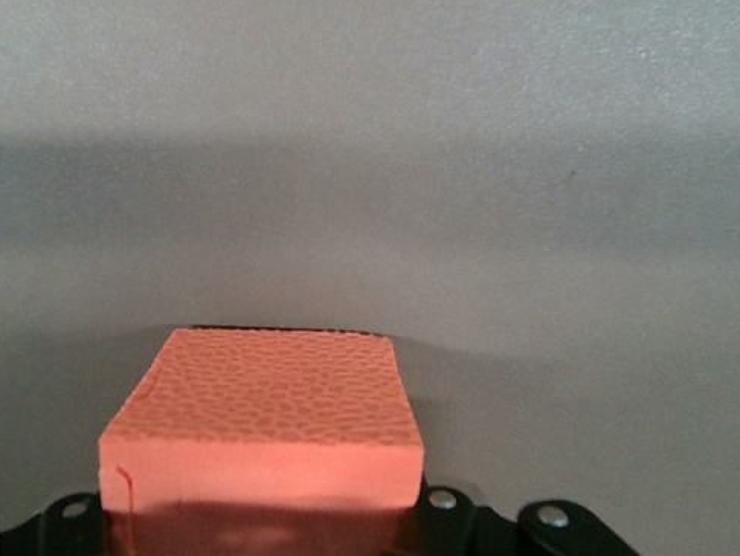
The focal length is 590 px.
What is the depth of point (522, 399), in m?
0.162
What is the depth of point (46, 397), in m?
0.169
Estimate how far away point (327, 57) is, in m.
0.149
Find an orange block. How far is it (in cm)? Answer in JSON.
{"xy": [260, 459], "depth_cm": 10.5}
